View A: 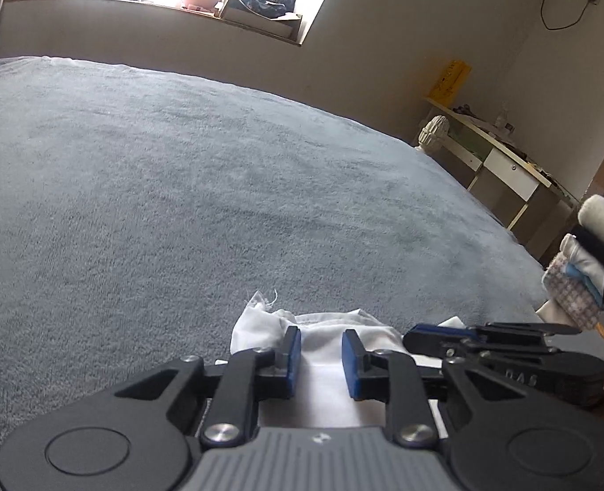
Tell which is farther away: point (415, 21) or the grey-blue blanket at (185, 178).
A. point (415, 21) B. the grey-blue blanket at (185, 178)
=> A.
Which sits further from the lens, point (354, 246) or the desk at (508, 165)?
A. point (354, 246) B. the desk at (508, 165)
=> B.
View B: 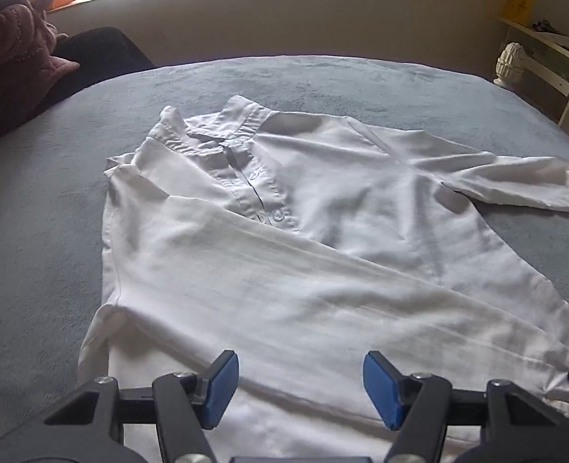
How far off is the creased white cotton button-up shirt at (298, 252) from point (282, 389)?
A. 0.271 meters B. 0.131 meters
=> B.
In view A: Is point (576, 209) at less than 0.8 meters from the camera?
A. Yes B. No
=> B.
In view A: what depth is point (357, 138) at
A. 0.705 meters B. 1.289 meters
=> A.
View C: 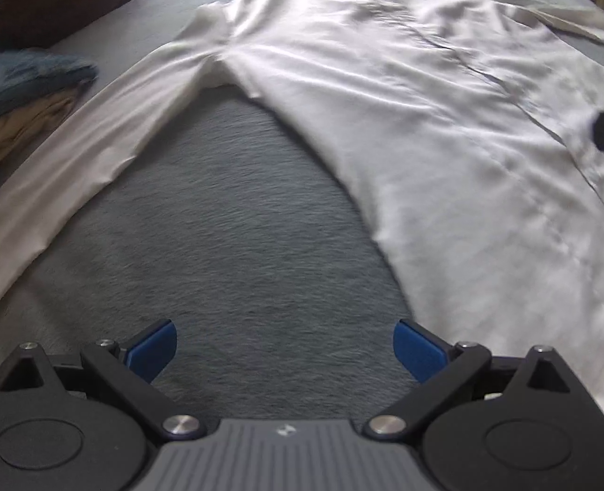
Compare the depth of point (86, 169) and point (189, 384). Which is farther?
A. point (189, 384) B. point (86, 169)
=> B.
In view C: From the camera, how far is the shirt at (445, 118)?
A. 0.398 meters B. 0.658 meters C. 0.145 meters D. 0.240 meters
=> D.
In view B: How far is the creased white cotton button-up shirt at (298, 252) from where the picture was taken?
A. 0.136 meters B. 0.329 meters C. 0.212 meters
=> B.
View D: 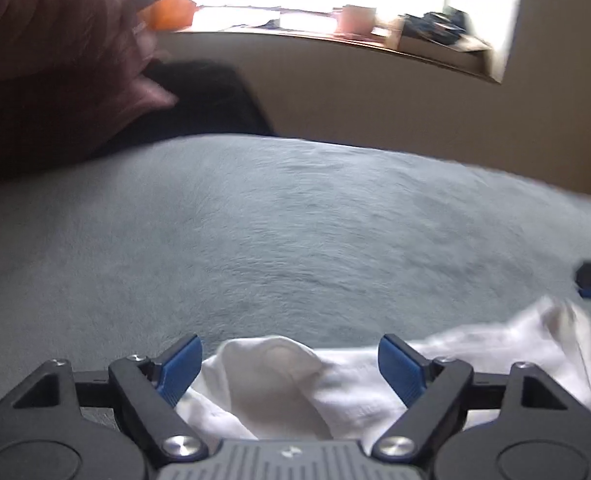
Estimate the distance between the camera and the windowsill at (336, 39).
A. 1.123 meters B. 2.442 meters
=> A.
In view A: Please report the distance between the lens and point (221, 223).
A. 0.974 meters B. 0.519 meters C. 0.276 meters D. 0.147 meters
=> C.
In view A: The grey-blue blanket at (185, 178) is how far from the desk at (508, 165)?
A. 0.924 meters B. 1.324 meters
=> B.
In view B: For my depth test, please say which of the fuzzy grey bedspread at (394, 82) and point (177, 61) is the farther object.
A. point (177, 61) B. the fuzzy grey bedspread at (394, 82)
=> A.
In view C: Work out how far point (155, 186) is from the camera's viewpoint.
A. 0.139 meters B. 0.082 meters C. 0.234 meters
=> C.
